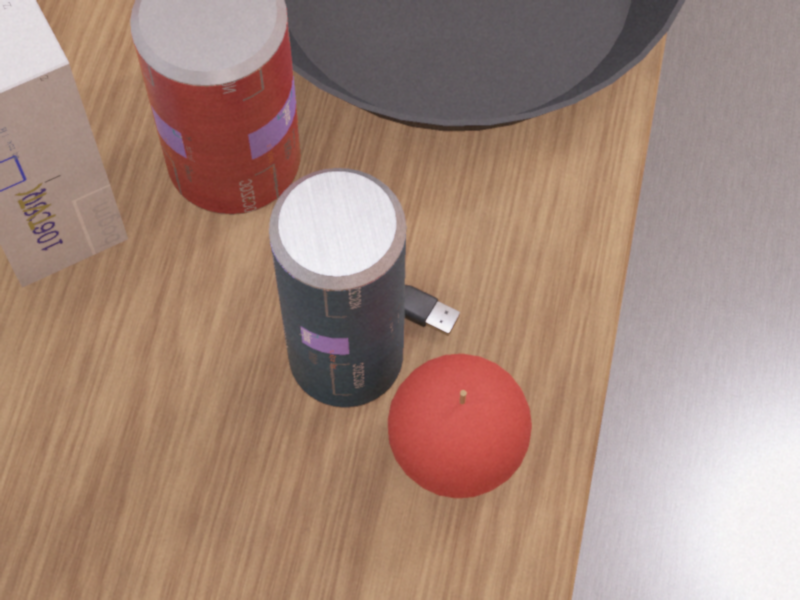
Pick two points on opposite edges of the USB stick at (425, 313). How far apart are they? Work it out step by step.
Physical size ≈ 1.6 cm
Endpoints: (419, 325), (434, 296)
Size in pixels = √((434 - 419)² + (325 - 296)²) = 33 px
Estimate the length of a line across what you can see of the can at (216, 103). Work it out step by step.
Physical size ≈ 6.3 cm
Endpoints: (152, 110), (294, 96)
Size in pixels = √((294 - 152)² + (110 - 96)²) = 143 px
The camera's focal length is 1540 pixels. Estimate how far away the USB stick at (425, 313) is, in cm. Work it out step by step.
Depth = focal length · physical size / size in pixels = 1540 · 1.6 / 33 = 74.7 cm
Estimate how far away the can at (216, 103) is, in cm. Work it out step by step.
Depth = focal length · physical size / size in pixels = 1540 · 6.3 / 143 = 67.8 cm
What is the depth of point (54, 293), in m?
0.725
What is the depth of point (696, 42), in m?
1.900
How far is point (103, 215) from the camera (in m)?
0.707
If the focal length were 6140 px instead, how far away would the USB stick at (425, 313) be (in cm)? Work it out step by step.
Depth = focal length · physical size / size in pixels = 6140 · 1.6 / 33 = 297.7 cm
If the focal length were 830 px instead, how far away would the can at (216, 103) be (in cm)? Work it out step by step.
Depth = focal length · physical size / size in pixels = 830 · 6.3 / 143 = 36.6 cm
